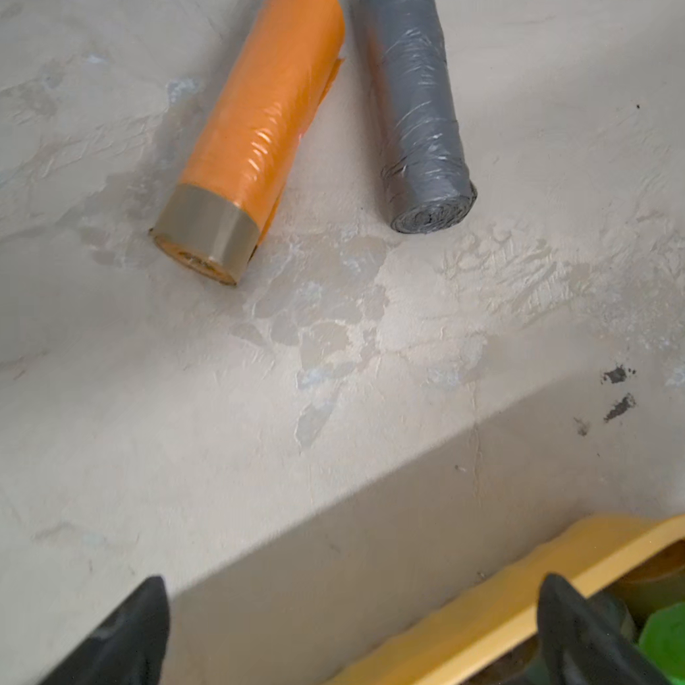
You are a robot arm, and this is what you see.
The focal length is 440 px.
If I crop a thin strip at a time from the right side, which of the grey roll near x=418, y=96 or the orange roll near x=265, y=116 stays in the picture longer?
the orange roll
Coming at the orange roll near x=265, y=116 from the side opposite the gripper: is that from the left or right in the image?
left
